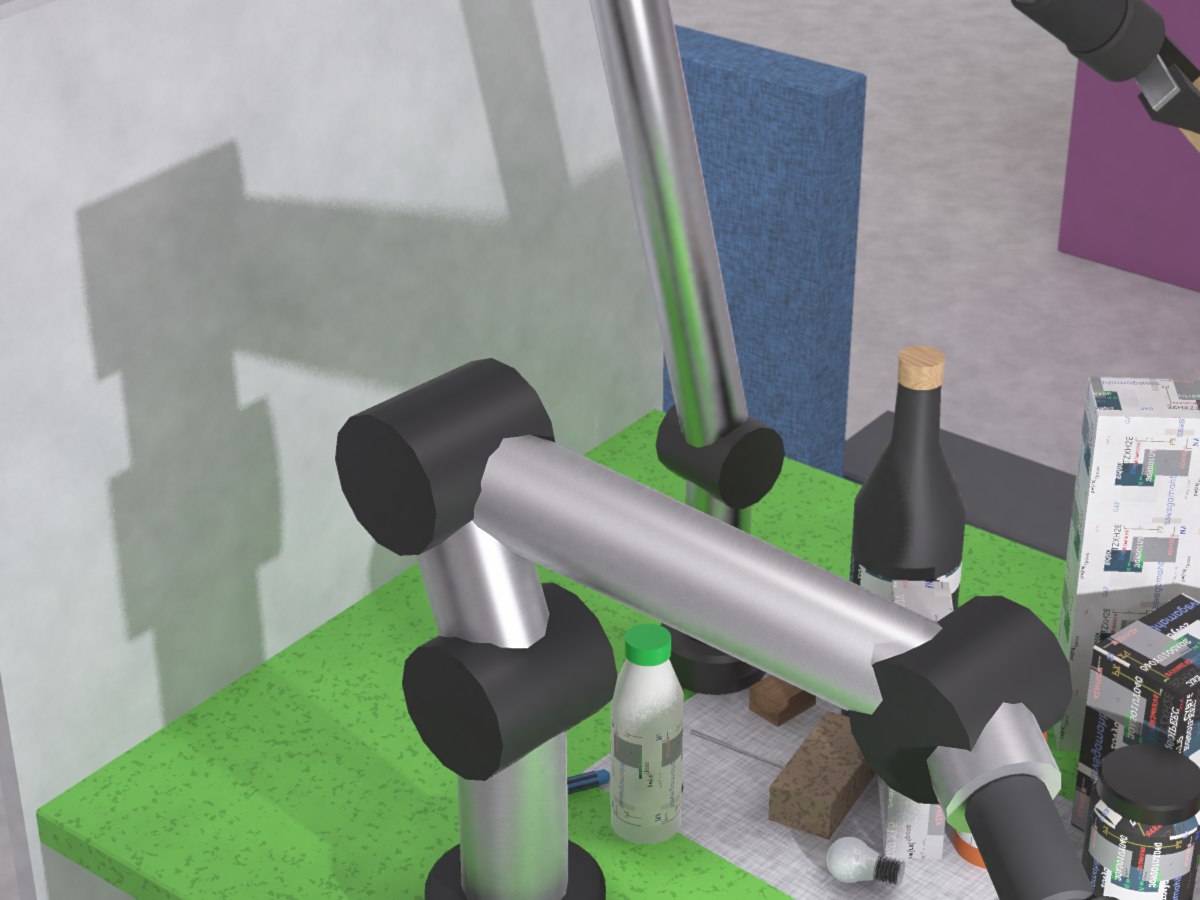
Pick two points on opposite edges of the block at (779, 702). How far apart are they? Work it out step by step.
Actual size ~ 4.1 cm
Edge pixels: (750, 688), (800, 713)
Size in the image = sqrt((800 - 750)**2 + (713 - 688)**2) = 56 px
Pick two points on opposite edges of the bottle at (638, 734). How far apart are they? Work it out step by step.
Actual size ~ 4.7 cm
Edge pixels: (611, 734), (682, 734)
Size in the image = 682 - 611 = 71 px
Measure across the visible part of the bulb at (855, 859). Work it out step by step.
Actual size ~ 5.0 cm
Edge pixels: (826, 858), (904, 863)
Size in the image = sqrt((904 - 826)**2 + (863 - 858)**2) = 78 px
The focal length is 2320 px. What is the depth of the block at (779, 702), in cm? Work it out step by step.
Distance from the camera = focal length * actual size / size in the image = 2320 * 4.1 / 56 = 169.9 cm
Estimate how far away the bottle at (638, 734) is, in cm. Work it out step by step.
Distance from the camera = focal length * actual size / size in the image = 2320 * 4.7 / 71 = 153.6 cm
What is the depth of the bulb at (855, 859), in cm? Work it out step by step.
Distance from the camera = focal length * actual size / size in the image = 2320 * 5.0 / 78 = 148.7 cm
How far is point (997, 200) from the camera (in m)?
4.473
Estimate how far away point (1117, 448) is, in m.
1.519
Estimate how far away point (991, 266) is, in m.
4.220
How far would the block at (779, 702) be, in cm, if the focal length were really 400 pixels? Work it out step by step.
Distance from the camera = focal length * actual size / size in the image = 400 * 4.1 / 56 = 29.3 cm
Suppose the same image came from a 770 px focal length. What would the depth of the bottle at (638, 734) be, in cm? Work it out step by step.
Distance from the camera = focal length * actual size / size in the image = 770 * 4.7 / 71 = 51.0 cm
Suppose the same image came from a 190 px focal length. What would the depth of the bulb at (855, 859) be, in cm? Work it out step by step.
Distance from the camera = focal length * actual size / size in the image = 190 * 5.0 / 78 = 12.2 cm
